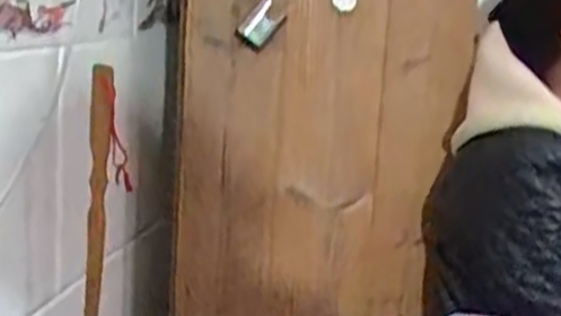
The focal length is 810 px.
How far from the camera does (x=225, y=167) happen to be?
43.49 inches

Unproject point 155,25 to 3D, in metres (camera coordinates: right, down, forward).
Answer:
(-0.185, -0.196, 1.190)

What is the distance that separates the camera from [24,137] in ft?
3.183

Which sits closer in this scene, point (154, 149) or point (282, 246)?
point (282, 246)

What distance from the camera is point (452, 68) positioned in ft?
3.606

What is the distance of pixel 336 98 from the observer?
107.6cm

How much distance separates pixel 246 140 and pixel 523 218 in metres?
0.376

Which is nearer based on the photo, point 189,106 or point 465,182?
point 465,182

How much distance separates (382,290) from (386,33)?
37.0 centimetres

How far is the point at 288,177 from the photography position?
1.103m

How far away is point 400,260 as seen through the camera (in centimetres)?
116.4

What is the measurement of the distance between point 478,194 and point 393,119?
17.7 centimetres

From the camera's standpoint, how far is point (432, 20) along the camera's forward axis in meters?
1.082

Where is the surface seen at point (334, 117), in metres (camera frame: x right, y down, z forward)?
(0.073, -0.054, 1.085)

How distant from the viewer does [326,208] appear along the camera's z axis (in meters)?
1.123

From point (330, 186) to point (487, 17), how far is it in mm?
316

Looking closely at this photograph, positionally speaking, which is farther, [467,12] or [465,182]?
[467,12]

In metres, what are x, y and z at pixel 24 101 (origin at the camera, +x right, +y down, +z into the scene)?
(-0.291, -0.065, 0.911)

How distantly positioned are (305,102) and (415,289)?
32.6 centimetres

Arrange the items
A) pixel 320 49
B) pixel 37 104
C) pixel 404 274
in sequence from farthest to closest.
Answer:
pixel 404 274 → pixel 320 49 → pixel 37 104

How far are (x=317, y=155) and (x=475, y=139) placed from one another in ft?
0.699

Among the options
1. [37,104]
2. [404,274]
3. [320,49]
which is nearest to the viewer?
[37,104]

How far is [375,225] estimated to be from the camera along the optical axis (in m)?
1.145
